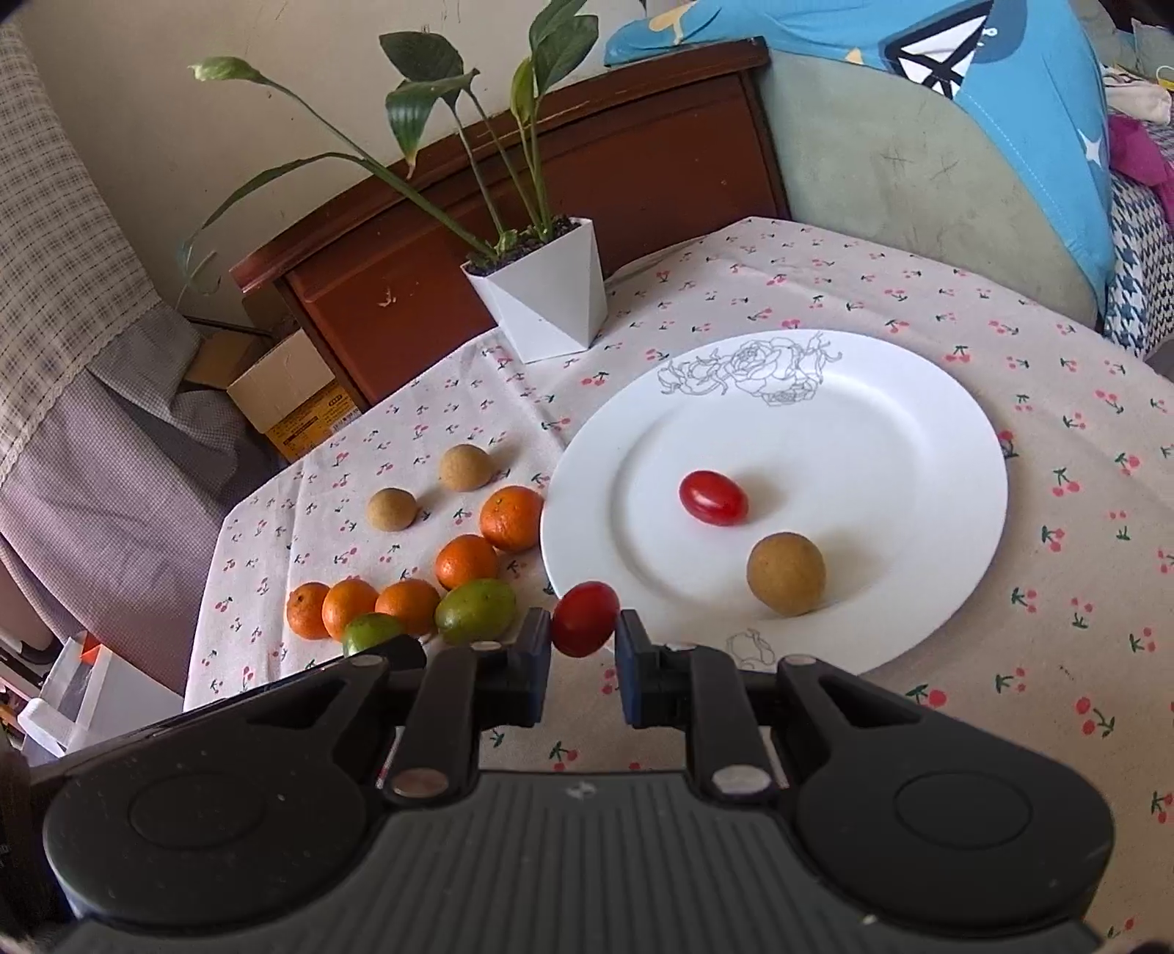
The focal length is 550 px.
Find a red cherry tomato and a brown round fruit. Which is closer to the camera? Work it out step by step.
Red cherry tomato: pixel (711, 494), depth ≈ 21.1 cm
Brown round fruit: pixel (784, 568), depth ≈ 16.6 cm
Depths: 16.6 < 21.1
Closer: brown round fruit
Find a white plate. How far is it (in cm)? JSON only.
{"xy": [853, 445], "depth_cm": 21.8}
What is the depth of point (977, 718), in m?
0.128
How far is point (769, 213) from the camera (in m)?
0.461
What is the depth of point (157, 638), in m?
0.469
